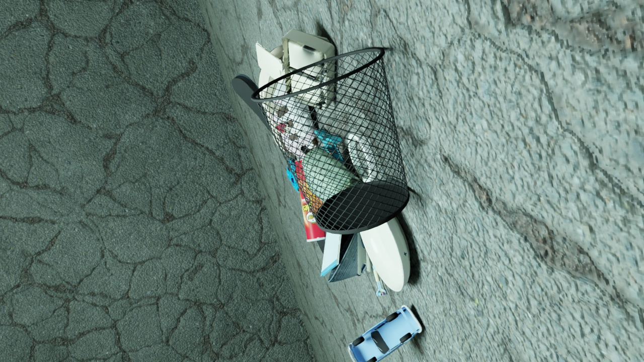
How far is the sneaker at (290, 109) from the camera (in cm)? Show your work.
Edges: (257, 43), (301, 158)
True size across the line of sight ≈ 27.7 cm
Size in the image = √((301 - 257)² + (158 - 43)²) = 123 px
Focal length ≈ 460 px
Depth = focal length × true size / size in the image = 460 × 27.7 / 123 = 103.6 cm
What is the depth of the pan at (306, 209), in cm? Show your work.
Edges: (299, 160), (322, 251)
True size across the line of sight ≈ 27.1 cm
Size in the image = √((322 - 299)² + (251 - 160)²) = 94 px
Depth = focal length × true size / size in the image = 460 × 27.1 / 94 = 132.6 cm
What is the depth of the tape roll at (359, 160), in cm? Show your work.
Edges: (352, 132), (371, 181)
True size across the line of sight ≈ 9.3 cm
Size in the image = √((371 - 352)² + (181 - 132)²) = 53 px
Depth = focal length × true size / size in the image = 460 × 9.3 / 53 = 80.7 cm
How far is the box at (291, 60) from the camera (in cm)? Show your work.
Edges: (256, 54), (336, 54)
True size across the line of sight ≈ 14.8 cm
Size in the image = 336 - 256 = 80 px
Depth = focal length × true size / size in the image = 460 × 14.8 / 80 = 85.1 cm
